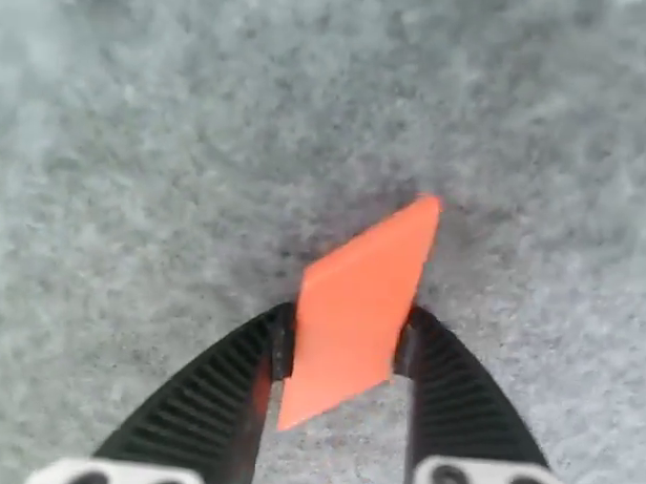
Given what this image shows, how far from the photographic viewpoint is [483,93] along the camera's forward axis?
9.8 cm

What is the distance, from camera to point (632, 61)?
0.094 metres

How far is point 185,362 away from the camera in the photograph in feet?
0.427

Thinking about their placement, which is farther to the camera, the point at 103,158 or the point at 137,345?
the point at 137,345

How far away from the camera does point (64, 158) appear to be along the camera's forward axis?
106 mm

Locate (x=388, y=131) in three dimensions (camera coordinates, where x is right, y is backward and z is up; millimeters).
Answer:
(14, -102, 23)

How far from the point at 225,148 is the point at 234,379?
0.049 m

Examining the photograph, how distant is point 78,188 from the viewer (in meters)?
0.109

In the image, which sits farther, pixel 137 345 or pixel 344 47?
pixel 137 345

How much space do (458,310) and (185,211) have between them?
0.233 ft

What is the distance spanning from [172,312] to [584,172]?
10.3 cm

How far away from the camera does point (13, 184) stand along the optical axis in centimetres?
10.9

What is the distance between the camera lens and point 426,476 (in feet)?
0.240

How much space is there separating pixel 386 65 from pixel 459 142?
2.3cm

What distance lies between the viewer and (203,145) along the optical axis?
10.4 cm

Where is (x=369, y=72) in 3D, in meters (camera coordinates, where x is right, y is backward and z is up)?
(0.009, -0.097, 0.034)

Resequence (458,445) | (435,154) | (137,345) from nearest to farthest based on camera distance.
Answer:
(458,445) → (435,154) → (137,345)

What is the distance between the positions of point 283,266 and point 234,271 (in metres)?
0.012

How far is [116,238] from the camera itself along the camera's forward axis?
115 mm

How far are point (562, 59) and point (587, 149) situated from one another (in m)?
0.020

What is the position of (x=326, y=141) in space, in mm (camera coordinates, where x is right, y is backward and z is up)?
(1, -103, 22)

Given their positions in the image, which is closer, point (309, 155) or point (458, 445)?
point (458, 445)

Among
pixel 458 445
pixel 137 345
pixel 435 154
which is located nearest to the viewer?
pixel 458 445
